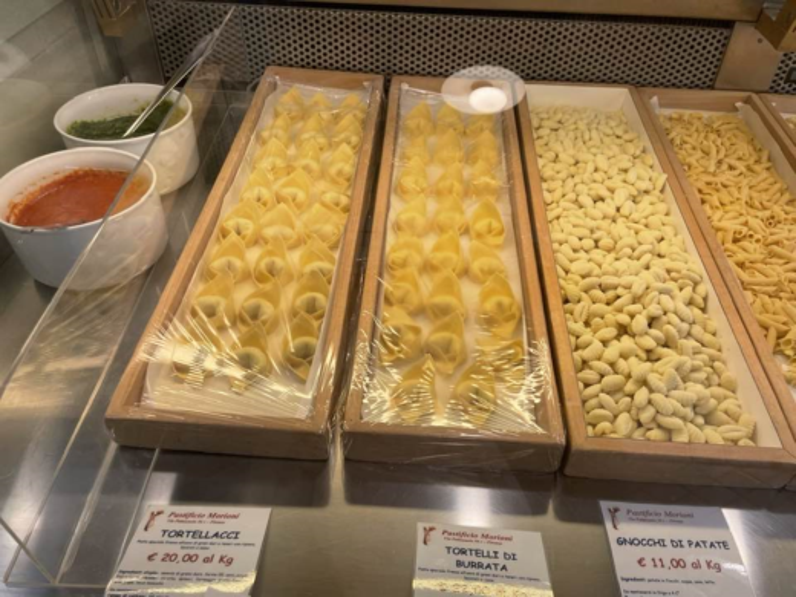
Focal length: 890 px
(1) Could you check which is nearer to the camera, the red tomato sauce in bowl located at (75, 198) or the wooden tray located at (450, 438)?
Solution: the wooden tray
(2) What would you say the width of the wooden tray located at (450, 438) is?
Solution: approx. 21 centimetres
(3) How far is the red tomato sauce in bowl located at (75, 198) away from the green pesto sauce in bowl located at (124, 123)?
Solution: approx. 18 centimetres
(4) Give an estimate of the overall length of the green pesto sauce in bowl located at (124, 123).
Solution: approx. 17 centimetres
